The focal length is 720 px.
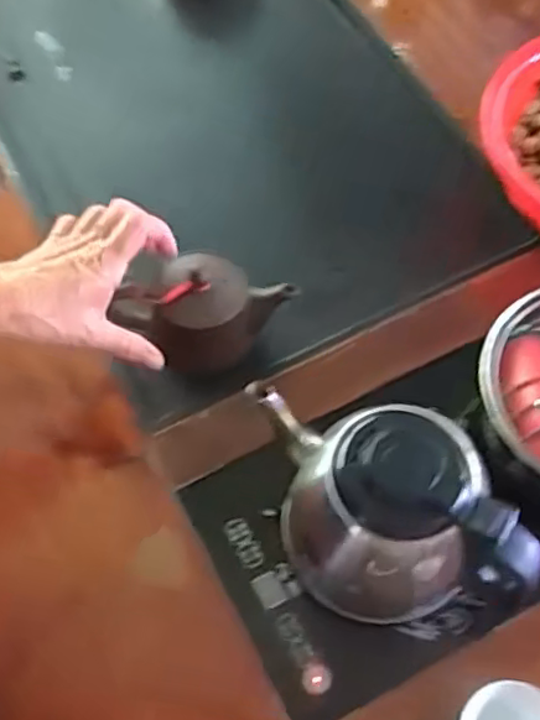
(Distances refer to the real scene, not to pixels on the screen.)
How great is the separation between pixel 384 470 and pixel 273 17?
0.550 metres

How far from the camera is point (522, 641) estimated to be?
482 mm

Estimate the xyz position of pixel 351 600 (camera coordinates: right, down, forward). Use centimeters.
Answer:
(5.4, 16.5, 46.5)

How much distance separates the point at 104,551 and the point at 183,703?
0.124 meters

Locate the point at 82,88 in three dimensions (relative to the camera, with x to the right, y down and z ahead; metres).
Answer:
(-0.188, -0.263, 0.755)

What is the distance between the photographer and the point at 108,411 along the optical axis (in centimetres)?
56.7

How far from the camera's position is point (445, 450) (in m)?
0.404

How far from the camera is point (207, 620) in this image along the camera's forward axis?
496mm

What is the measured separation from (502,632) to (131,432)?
31.1 centimetres

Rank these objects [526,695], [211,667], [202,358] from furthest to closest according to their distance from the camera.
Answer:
[202,358] → [211,667] → [526,695]

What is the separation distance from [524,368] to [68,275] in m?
0.313

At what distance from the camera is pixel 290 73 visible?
0.763 m

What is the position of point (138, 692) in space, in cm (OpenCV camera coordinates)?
(-9.4, 24.0, 48.7)

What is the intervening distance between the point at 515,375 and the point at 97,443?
12.34 inches

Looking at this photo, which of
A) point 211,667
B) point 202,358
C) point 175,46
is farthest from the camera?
point 175,46

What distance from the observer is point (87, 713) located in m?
0.486

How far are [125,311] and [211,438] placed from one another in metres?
0.125

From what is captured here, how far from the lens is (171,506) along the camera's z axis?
0.537m

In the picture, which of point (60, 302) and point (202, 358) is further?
point (202, 358)

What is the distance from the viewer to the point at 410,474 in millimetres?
395

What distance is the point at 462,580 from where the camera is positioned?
1.549ft

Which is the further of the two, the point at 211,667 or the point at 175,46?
the point at 175,46
